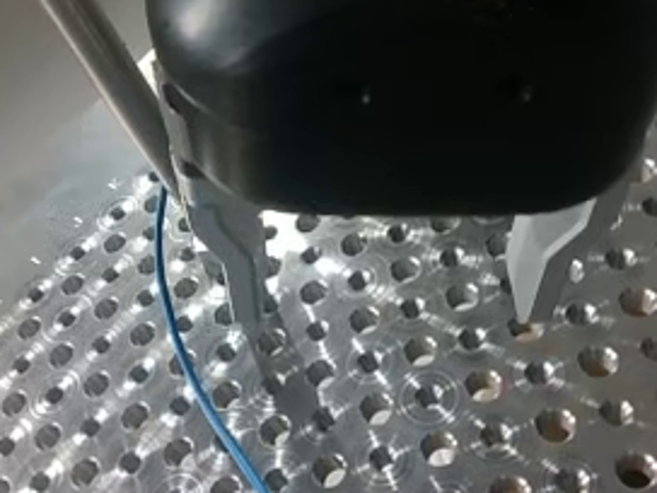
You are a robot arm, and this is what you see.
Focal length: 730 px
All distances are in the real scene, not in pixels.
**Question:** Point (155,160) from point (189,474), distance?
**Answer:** approx. 3.4 inches

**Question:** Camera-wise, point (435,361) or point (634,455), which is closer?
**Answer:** point (634,455)

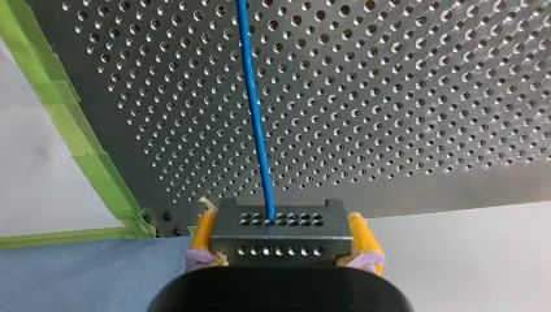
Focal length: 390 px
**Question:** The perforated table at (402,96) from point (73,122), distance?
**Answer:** approx. 12.9 inches

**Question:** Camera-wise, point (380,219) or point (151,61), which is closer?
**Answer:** point (151,61)

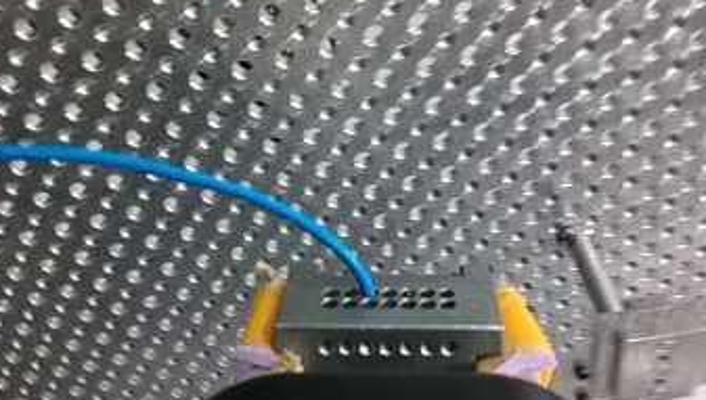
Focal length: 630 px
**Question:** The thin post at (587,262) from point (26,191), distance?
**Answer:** approx. 11.2 inches

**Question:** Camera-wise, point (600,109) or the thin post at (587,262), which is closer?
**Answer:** point (600,109)

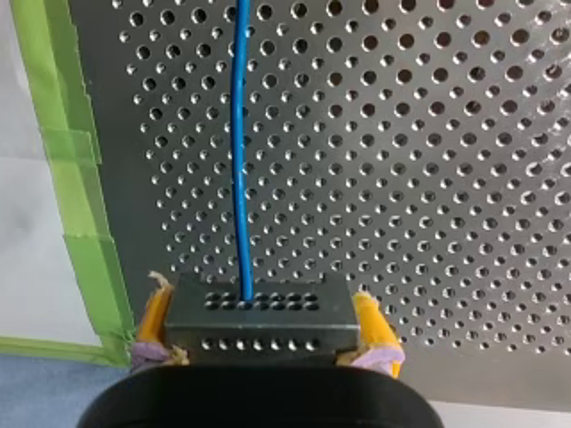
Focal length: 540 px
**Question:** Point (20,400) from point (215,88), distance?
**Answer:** approx. 17.4 inches

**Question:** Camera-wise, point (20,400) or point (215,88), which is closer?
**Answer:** point (215,88)

